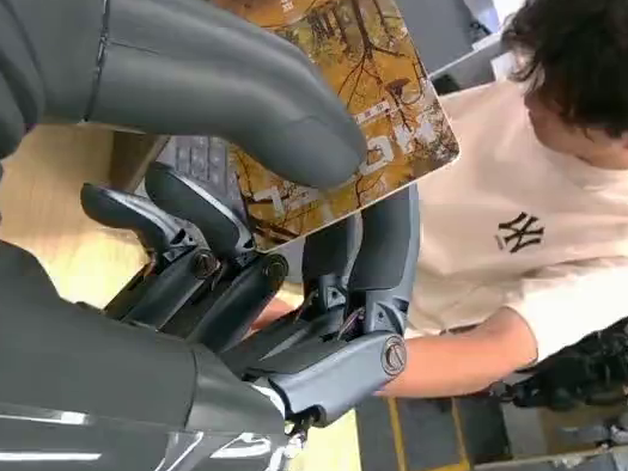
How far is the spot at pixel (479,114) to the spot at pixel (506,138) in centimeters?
Roughly 9.5 centimetres

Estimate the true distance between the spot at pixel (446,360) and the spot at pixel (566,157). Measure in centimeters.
Roughly 36.1 centimetres

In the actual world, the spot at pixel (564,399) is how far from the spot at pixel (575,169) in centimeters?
Roughly 130.3 centimetres

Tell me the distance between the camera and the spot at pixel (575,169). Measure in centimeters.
Roughly 70.3 centimetres

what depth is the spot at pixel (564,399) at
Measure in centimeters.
Roughly 170.9 centimetres

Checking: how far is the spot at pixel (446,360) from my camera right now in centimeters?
Roughly 56.4 centimetres

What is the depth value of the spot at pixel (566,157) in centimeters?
Roughly 71.1 centimetres

